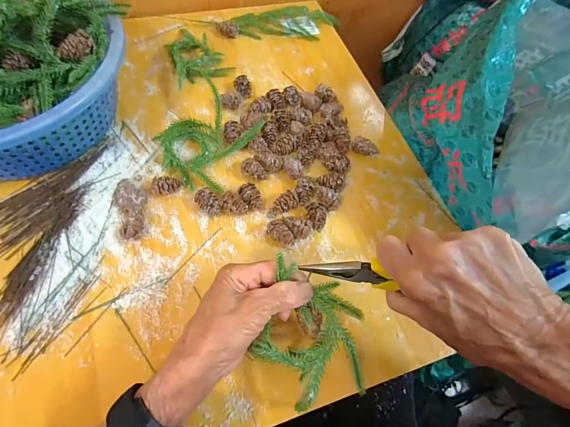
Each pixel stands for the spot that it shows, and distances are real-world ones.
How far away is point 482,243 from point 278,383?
212 mm

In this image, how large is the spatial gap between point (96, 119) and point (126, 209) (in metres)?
0.107

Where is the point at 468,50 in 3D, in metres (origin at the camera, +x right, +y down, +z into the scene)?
(0.191, -0.171, 0.345)

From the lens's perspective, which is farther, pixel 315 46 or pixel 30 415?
pixel 315 46

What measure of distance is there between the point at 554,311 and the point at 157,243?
0.333 meters

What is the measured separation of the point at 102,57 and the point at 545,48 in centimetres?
59.5

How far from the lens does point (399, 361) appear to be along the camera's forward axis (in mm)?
336

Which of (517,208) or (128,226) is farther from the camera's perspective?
(517,208)

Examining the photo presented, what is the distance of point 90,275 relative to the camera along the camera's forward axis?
32.4cm

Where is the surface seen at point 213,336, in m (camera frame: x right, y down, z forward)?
(-0.053, 0.089, 0.236)

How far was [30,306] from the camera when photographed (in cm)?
30.4

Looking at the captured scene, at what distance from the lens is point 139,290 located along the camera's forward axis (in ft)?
1.068

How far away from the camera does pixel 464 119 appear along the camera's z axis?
0.321 metres

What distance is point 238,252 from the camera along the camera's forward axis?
0.359m

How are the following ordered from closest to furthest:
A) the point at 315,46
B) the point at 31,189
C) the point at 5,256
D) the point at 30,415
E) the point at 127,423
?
the point at 127,423, the point at 30,415, the point at 5,256, the point at 31,189, the point at 315,46

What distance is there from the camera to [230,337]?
0.780 ft

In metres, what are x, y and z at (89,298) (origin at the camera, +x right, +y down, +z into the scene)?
(-0.194, 0.084, 0.316)

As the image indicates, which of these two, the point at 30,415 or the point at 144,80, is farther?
the point at 144,80

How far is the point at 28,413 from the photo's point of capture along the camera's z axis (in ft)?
0.892

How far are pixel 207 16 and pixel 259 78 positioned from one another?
172 mm

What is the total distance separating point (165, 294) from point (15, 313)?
13.7 centimetres

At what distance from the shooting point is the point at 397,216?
0.409 meters

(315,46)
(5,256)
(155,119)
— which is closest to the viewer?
(5,256)
